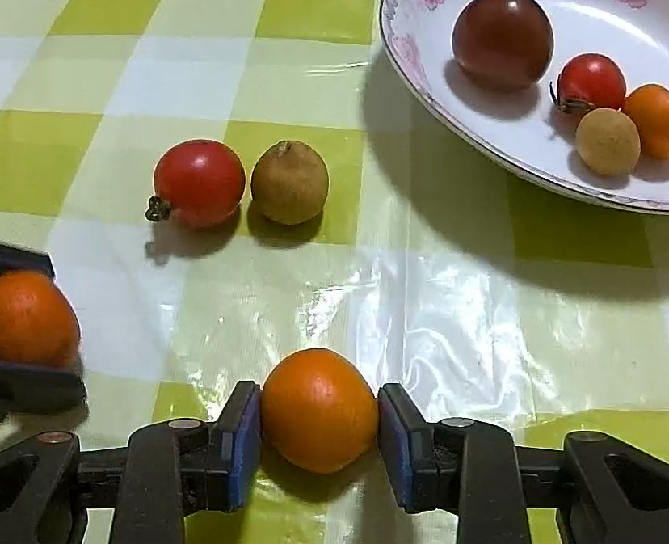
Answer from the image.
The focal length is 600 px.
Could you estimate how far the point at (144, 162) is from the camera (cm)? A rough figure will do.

22 cm

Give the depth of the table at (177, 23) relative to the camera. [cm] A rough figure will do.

27 cm

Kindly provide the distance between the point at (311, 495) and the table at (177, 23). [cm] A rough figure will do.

23 cm

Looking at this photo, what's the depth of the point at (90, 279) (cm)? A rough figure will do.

19 cm

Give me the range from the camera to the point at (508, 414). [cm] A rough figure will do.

17 cm

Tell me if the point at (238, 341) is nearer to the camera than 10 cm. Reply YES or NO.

NO

